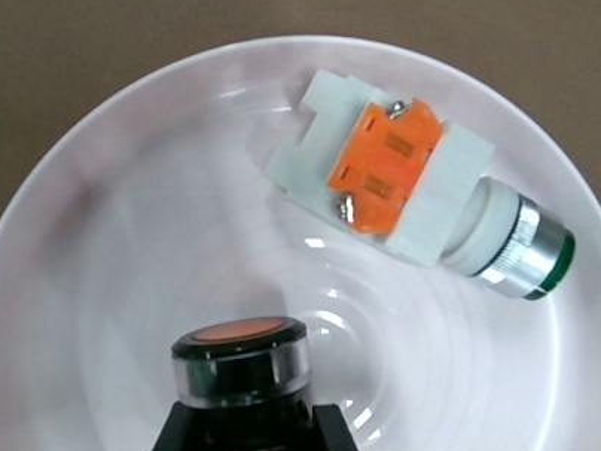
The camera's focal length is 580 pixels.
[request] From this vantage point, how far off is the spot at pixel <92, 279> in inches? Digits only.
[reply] 6.3
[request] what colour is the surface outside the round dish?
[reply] brown
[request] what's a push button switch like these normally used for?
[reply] turning electrical equipment on or off
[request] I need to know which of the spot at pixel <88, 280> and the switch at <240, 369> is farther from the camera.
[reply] spot at pixel <88, 280>
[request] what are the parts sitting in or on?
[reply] a round, shiny white dish
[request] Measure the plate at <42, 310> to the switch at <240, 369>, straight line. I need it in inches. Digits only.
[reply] 2.4
